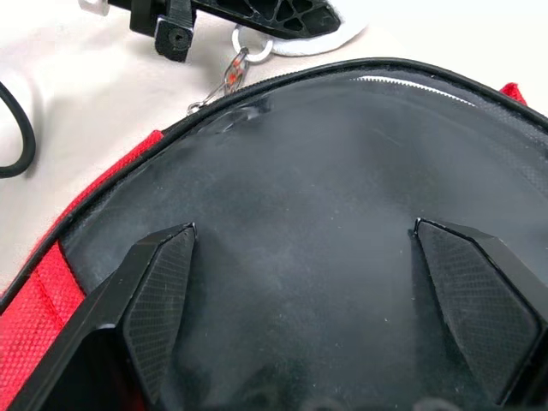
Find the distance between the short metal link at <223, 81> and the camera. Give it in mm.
Roughly 171 mm
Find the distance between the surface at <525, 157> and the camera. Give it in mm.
Roughly 116 mm
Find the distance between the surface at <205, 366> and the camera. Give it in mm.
Roughly 88 mm
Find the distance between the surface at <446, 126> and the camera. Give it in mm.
Roughly 124 mm
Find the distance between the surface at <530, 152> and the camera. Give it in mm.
Roughly 116 mm
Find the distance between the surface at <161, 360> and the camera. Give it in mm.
Roughly 73 mm
